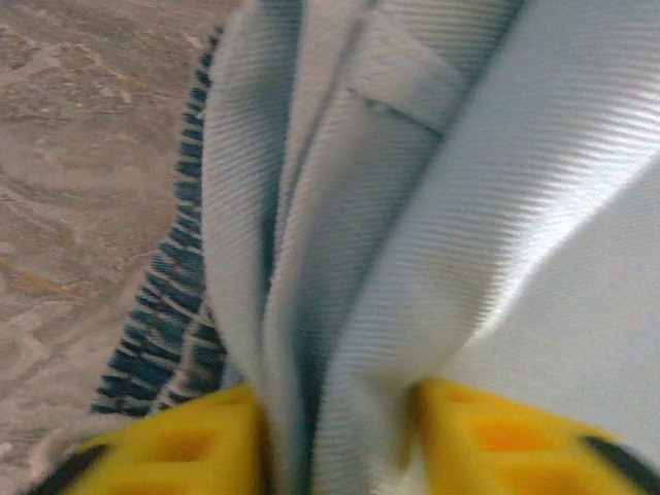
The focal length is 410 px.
The camera is separated from point (26, 44) by 15.8 cm.
Point (162, 293) appears at a camera distance of 17.4 cm.
Point (26, 44) and point (158, 52) sit about 4.8 cm from each other.
Between point (90, 54) and point (103, 184), the distance is 5.3 cm.
